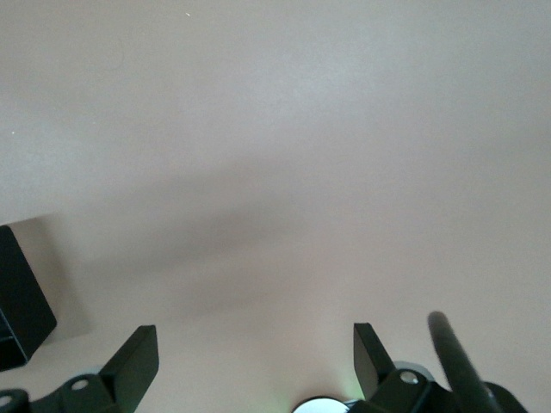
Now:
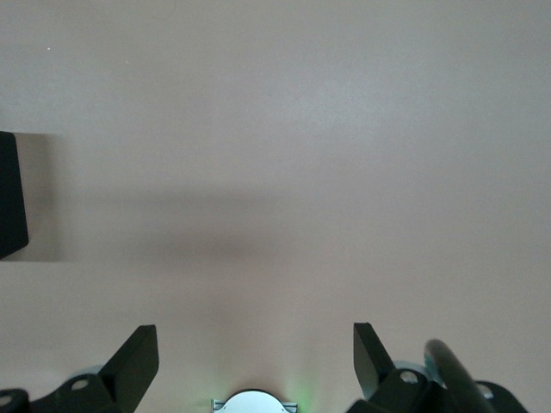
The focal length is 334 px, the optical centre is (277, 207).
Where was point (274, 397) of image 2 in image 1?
[335, 400]
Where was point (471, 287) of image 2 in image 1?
[501, 243]
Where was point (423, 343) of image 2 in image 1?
[466, 309]
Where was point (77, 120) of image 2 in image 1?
[65, 194]
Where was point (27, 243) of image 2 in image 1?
[54, 325]
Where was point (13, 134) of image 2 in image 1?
[7, 226]
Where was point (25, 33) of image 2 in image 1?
out of view
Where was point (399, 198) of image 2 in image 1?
[406, 177]
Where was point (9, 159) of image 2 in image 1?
[12, 252]
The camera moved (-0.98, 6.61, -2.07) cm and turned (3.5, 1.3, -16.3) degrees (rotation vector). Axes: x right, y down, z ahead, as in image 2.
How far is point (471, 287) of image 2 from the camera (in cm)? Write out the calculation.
Match in image 1: (501, 243)
Lens distortion: small
With the camera's turn undone = (501, 243) rotated by (-3.5, -1.3, 16.3) degrees = (471, 323)
Shift in y = 323 - 287 = 36 px
Pixels from centre = 323 - 207 = 116 px
Depth = (focal length * move down - pixels from centre * move ahead) / shift = (334 * 6.61 - 116 * (-2.07)) / 36 = (2207.74 - (-240.12)) / 36 = 2447.86 / 36 = 68.0 cm
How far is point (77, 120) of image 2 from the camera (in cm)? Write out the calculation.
Match in image 1: (65, 194)
Lens distortion: small
With the camera's turn undone = (65, 194) rotated by (-3.5, -1.3, 16.3) degrees = (65, 154)
Shift in y = 154 - 120 = 34 px
Pixels from centre = 154 - 207 = -53 px
Depth = (focal length * move down - pixels from centre * move ahead) / shift = (334 * 6.61 - (-53) * (-2.07)) / 34 = (2207.74 - 109.71) / 34 = 2098.03 / 34 = 61.7 cm
